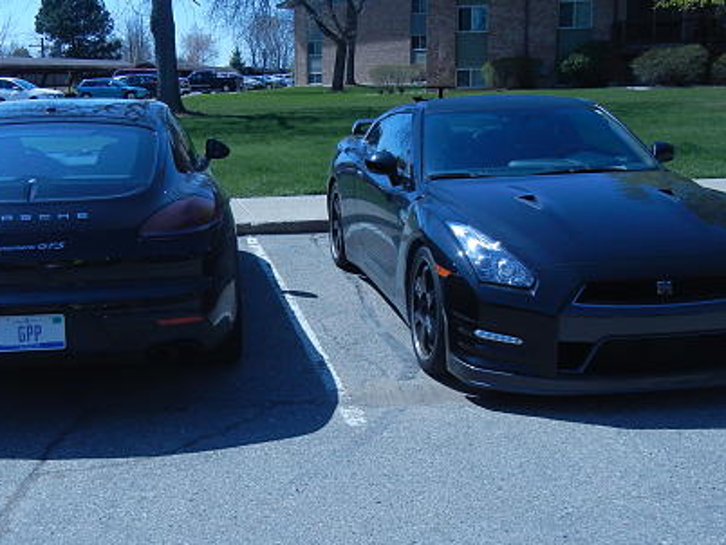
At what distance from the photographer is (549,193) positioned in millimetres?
5323

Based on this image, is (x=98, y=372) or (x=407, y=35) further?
(x=407, y=35)

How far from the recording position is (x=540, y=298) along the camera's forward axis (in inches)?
178

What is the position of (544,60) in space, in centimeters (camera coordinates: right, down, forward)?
(888, -1043, 4861)

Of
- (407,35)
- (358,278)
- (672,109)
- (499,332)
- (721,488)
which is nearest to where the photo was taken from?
(721,488)

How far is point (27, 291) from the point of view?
4379 mm

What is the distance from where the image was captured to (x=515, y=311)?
455cm

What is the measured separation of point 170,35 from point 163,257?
24.6 m

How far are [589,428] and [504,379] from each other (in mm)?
434

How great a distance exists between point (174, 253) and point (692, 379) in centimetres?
247

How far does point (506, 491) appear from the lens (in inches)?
152

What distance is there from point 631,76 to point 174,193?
147 ft

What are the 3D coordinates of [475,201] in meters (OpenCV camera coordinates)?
(0.60, -0.38, 5.28)

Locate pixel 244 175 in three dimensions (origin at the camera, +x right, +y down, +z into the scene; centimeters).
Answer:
(-167, -137, 1370)

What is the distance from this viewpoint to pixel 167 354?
15.2 ft

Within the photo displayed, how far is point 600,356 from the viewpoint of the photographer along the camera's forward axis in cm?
453

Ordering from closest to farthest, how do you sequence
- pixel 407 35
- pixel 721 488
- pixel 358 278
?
pixel 721 488 → pixel 358 278 → pixel 407 35

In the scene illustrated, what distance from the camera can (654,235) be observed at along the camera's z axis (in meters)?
4.79

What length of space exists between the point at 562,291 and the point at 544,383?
44 centimetres

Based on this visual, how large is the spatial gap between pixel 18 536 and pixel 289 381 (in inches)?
80.2

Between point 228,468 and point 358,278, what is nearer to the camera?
point 228,468

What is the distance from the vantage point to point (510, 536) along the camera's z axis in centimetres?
347

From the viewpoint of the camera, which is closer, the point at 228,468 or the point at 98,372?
the point at 228,468
